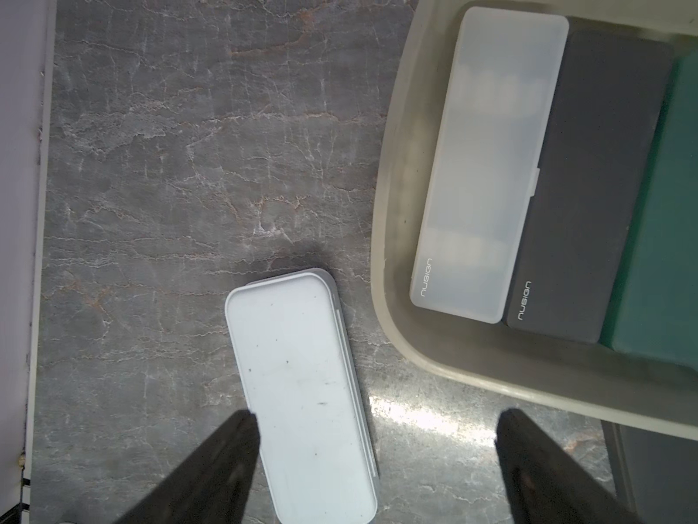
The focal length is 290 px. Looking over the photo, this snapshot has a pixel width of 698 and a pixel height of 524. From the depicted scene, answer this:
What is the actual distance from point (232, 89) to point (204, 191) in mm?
85

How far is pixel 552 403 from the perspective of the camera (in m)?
0.17

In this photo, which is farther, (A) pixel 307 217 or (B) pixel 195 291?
(B) pixel 195 291

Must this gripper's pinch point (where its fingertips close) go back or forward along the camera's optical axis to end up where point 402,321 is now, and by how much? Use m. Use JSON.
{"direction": "forward", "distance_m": 0.104}

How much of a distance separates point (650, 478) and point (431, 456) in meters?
0.17

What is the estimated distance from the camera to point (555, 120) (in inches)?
7.38

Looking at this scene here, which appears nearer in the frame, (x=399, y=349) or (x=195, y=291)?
(x=399, y=349)

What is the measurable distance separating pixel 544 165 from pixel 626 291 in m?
0.10

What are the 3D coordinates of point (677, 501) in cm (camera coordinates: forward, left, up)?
(20.8, -25.3, -17.3)

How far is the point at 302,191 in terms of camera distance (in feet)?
0.84

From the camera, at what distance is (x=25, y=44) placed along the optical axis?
307mm

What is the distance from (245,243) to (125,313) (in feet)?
0.45

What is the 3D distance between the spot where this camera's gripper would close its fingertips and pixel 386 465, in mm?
216

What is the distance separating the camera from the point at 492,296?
206 mm

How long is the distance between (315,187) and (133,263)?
18.6 centimetres

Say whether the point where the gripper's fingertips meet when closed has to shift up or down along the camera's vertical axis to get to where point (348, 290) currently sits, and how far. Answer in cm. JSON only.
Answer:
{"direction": "up", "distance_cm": 2.6}

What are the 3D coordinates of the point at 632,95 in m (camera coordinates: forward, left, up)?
(0.178, -0.187, 0.103)

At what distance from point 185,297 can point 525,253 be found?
29.1 cm

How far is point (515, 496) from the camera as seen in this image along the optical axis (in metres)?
0.08

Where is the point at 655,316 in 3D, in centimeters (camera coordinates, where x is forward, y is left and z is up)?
(19.1, -21.6, -3.6)

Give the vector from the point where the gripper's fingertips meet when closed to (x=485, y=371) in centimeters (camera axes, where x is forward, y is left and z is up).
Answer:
(9.0, -8.1, -1.7)

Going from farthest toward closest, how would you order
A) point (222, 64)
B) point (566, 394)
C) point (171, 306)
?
point (171, 306) > point (222, 64) > point (566, 394)

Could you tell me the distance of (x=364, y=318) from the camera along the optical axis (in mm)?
258

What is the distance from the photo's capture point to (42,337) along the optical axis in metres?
0.32

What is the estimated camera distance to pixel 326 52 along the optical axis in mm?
239

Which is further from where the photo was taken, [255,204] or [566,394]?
[255,204]

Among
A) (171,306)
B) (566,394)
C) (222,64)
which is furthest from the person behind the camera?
(171,306)
